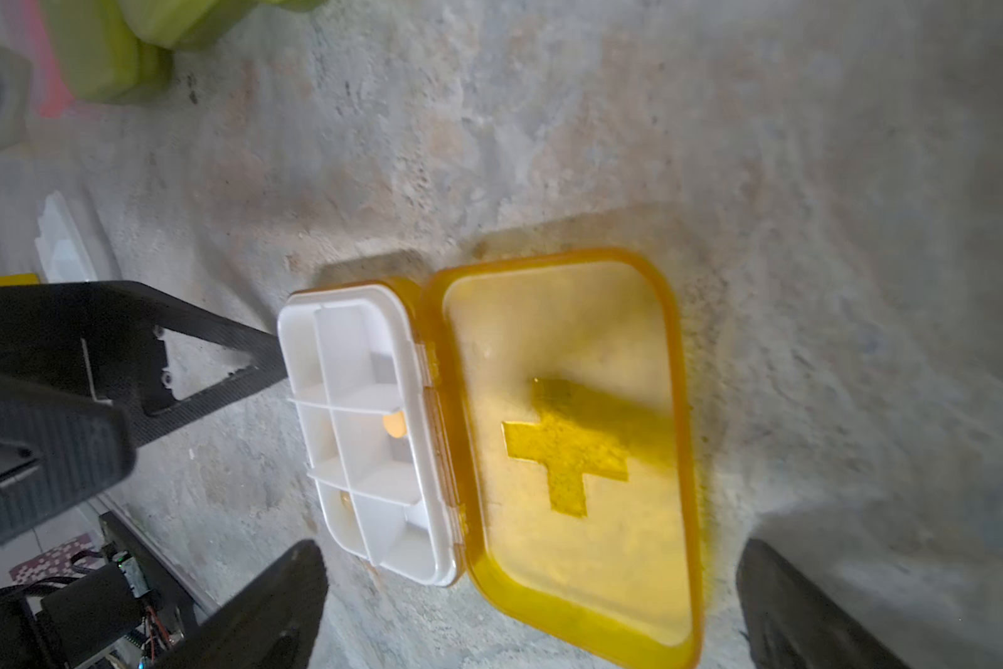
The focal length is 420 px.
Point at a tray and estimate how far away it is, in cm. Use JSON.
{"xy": [364, 427], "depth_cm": 15.1}
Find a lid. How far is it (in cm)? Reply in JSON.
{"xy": [578, 440], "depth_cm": 11.5}
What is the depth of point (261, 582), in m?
0.08
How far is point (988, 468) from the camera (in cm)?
7.2
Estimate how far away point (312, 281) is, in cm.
16.6
